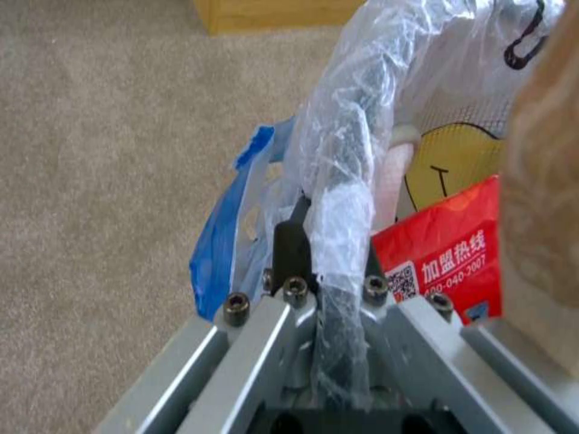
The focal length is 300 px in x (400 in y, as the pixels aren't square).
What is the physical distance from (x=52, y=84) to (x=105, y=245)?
273 millimetres

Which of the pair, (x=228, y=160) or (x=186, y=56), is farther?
(x=186, y=56)

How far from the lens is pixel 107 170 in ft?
1.621

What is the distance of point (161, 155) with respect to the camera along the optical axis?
1.772 feet

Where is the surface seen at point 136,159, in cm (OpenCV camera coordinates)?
(-27.1, -7.9, 51.9)

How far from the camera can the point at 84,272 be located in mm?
418

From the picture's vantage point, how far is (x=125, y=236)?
458 mm

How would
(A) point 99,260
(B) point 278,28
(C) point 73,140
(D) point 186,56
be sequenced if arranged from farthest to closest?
(B) point 278,28
(D) point 186,56
(C) point 73,140
(A) point 99,260

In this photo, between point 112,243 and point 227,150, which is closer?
point 112,243

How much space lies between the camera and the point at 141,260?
17.75 inches

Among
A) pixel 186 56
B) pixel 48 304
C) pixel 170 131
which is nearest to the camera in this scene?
pixel 48 304

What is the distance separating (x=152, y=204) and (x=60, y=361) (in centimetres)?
20.8

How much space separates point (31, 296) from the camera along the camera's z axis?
0.385 metres

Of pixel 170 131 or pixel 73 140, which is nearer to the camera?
pixel 73 140

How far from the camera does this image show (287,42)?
0.825m

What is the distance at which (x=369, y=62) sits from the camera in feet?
0.431

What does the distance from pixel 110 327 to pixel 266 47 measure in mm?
626

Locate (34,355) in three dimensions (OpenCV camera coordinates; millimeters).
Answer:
(-316, 128, 362)

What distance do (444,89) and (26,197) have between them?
1.802ft

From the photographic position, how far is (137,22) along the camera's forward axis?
2.177ft

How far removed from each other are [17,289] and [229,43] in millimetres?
577

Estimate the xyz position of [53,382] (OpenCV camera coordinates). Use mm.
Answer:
(-288, 151, 357)

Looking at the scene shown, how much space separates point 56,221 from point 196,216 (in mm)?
202
